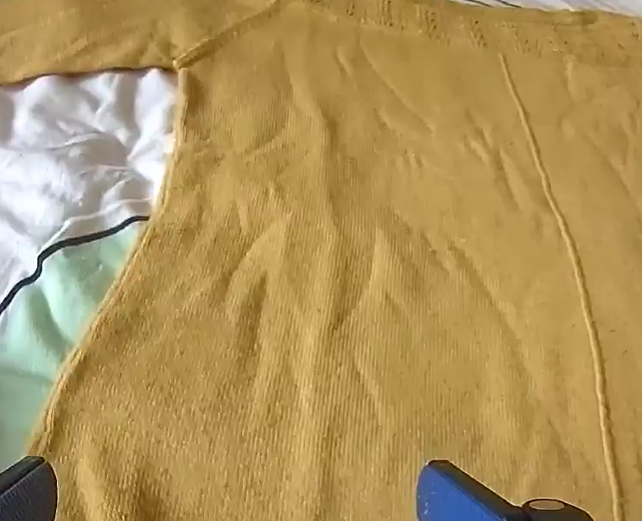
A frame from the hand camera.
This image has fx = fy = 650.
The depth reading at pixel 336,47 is 16 inches.
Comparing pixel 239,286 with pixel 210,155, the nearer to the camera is pixel 239,286.
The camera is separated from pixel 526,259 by 11 inches.
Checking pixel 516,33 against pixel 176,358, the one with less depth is pixel 176,358.
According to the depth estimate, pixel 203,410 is 9 inches from the camera.
